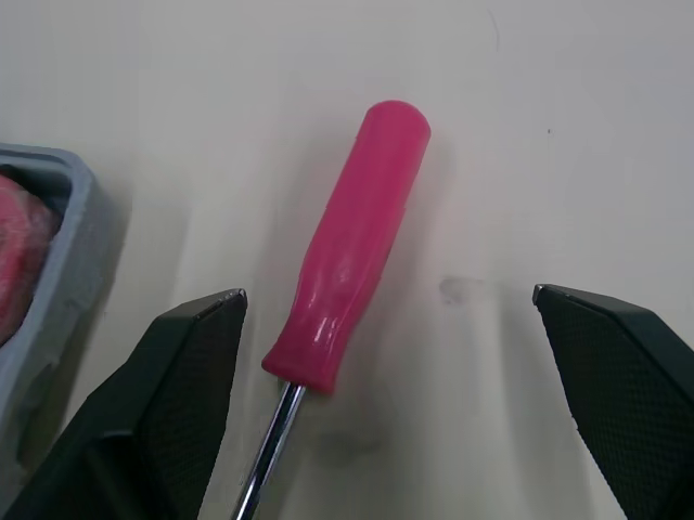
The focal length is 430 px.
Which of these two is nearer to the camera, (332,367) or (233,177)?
(332,367)

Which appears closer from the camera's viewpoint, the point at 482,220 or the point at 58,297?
the point at 58,297

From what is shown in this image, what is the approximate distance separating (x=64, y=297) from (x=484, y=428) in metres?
0.12

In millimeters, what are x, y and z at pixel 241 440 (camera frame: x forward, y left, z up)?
(109, 28, -46)

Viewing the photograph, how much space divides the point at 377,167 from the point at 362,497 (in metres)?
0.09

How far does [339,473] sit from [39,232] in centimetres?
10.0

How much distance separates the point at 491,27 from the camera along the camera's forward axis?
17.2cm

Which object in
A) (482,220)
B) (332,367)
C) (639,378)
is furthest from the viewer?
(482,220)

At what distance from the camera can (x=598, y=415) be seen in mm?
77

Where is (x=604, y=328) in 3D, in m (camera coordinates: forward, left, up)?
(0.073, -0.044, -0.012)

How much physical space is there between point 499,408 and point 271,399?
60 millimetres

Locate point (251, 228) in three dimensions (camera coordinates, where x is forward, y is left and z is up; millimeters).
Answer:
(137, 31, 11)

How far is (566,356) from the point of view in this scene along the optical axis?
8.9 centimetres

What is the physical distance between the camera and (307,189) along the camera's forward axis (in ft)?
0.47

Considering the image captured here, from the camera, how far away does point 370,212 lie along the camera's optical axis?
11.7cm

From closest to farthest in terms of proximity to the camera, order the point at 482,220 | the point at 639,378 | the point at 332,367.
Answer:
the point at 639,378 < the point at 332,367 < the point at 482,220

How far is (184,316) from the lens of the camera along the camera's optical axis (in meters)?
0.07

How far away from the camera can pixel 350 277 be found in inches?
4.32

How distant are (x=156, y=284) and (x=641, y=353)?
12.2 centimetres

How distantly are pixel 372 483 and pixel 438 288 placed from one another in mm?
56

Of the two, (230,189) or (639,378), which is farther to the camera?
(230,189)

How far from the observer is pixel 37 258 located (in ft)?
0.36

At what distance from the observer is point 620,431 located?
70 mm
